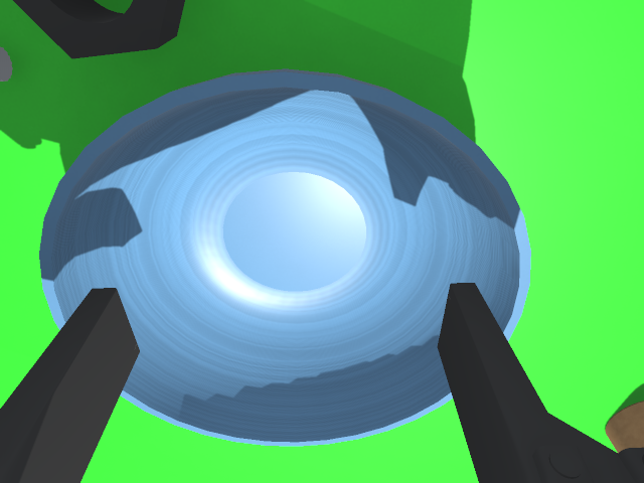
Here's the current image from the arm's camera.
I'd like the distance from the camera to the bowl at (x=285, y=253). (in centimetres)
About 16.4 cm.
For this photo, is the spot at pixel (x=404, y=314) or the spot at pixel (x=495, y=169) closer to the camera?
The closer one is the spot at pixel (x=495, y=169).
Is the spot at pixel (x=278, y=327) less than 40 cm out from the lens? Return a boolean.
True
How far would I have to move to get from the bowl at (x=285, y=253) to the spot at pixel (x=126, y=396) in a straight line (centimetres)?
~7.4 cm
